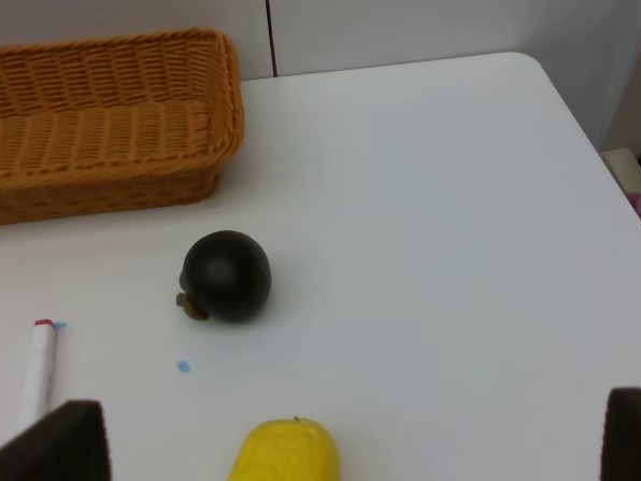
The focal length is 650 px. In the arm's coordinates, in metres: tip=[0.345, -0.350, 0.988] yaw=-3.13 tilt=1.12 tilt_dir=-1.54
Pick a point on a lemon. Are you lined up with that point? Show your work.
Lemon: at (283, 468)
Where the gripper would land if it went straight down: below the image
Offset right in the image ≈ -0.039 m
Offset up in the image ≈ 0.085 m
Image right, in the arm's axes = (cos(yaw), sin(yaw)) = (cos(-3.13), sin(-3.13)) = (-1.000, -0.012)
Image up, in the arm's axes = (-sin(yaw), cos(yaw)) = (0.012, -1.000)
Move = offset right * image right + offset up * image up = -0.039 * (-1.000, -0.012) + 0.085 * (0.012, -1.000) = (0.040, -0.085) m
Goal = tip + move = (0.345, -0.350) + (0.040, -0.085) = (0.385, -0.435) m
Distance to move = sqrt(0.040^2 + (-0.085)^2) = 0.094 m
Lined up (within 0.02 m)? 0.094 >= 0.02, so no
